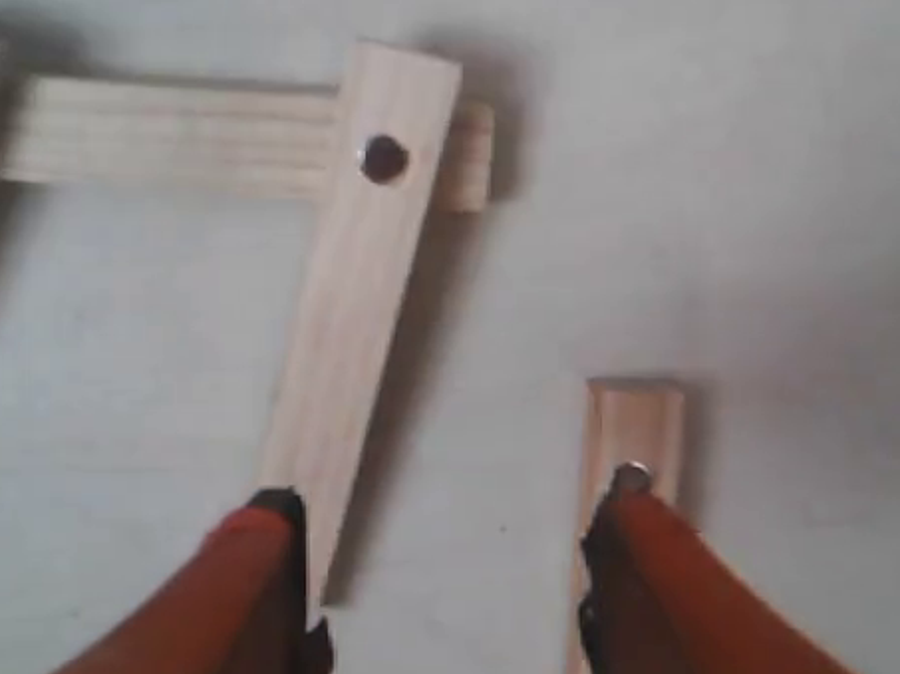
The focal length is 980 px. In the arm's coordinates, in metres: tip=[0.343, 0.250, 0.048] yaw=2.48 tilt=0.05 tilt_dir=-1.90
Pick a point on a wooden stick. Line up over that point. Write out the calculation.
Wooden stick: pixel (632, 416)
Where the gripper would land: (458, 374)
Error right in the image ≈ 0.031 m
Error up in the image ≈ -0.005 m
Image right, in the arm's axes = (cos(yaw), sin(yaw)) = (cos(2.48), sin(2.48)) = (-0.789, 0.614)
Image up, in the arm's axes = (-sin(yaw), cos(yaw)) = (-0.614, -0.789)
Move = error right × image right + error up × image up = 0.031 × (-0.789, 0.614) + (-0.005) × (-0.614, -0.789) = (-0.021, 0.023) m
Target = tip + move = (0.343, 0.250) + (-0.021, 0.023) = (0.322, 0.273) m
Distance to move = √((-0.021)² + 0.023²) = 0.031 m
Lined up already (within 0.02 m)? 0.031 ≥ 0.02, so no
